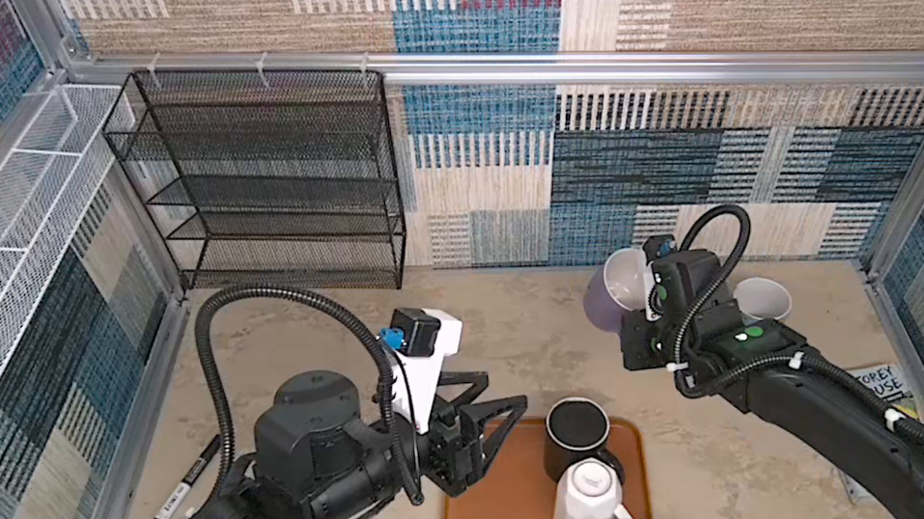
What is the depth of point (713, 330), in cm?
69.5
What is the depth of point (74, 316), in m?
0.986
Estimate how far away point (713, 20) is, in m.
0.945
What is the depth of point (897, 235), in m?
1.205
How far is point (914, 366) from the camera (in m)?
1.163
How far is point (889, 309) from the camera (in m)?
1.235
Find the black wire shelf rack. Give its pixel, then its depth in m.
(224, 162), 1.106 m
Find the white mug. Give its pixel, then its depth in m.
(589, 491), 0.848 m
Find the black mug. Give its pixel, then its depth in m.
(576, 426), 0.922 m
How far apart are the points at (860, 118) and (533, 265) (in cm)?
54.5
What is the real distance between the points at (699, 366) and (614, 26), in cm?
51.3
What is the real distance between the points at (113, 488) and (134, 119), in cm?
51.0
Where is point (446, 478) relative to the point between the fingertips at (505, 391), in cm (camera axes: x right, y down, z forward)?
-4.7, 6.4, -7.5
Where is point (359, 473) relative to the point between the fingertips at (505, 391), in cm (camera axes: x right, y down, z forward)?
-11.0, 5.4, -10.6
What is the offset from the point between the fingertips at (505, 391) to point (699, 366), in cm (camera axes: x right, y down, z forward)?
17.7, -2.2, 1.4
